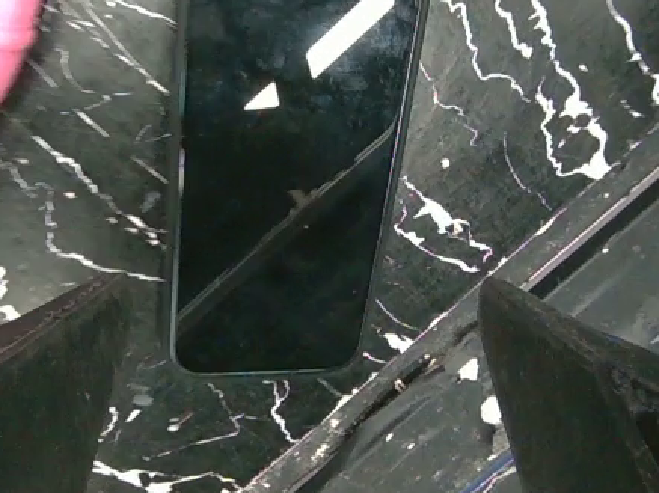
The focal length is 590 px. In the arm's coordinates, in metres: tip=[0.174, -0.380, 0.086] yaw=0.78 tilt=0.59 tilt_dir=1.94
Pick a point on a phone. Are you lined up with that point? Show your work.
Phone: pixel (300, 26)
Spot straight below the gripper: (265, 222)
Error right in the picture ≈ 0.011 m
Error up in the picture ≈ 0.062 m
Picture right, in the arm's axes = (cos(yaw), sin(yaw)) = (cos(0.78), sin(0.78)) = (0.711, 0.703)
Picture up, in the arm's axes = (-sin(yaw), cos(yaw)) = (-0.703, 0.711)
Move = error right * picture right + error up * picture up = 0.011 * (0.711, 0.703) + 0.062 * (-0.703, 0.711) = (-0.036, 0.052) m
New position = tip + move = (0.174, -0.380) + (-0.036, 0.052) = (0.138, -0.328) m
Distance to move = sqrt((-0.036)^2 + 0.052^2) = 0.063 m
Lined up (within 0.02 m)? 0.063 >= 0.02, so no
